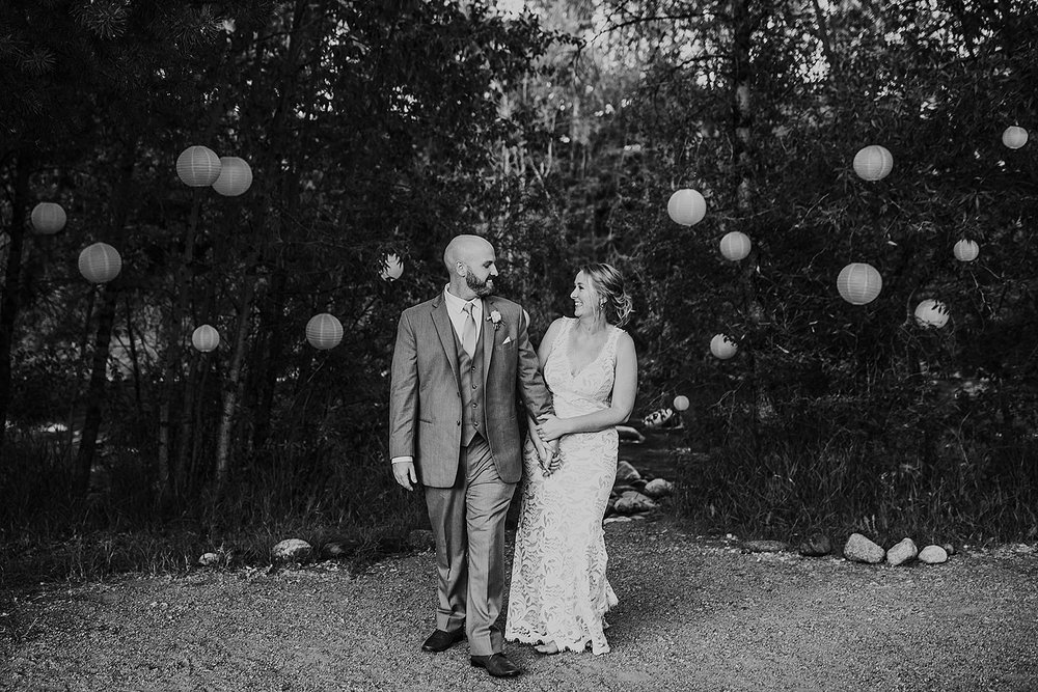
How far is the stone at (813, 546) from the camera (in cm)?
605.1
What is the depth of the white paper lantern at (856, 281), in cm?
590.6
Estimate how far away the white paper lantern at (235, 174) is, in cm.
554.3
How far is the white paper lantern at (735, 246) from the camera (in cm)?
658.2
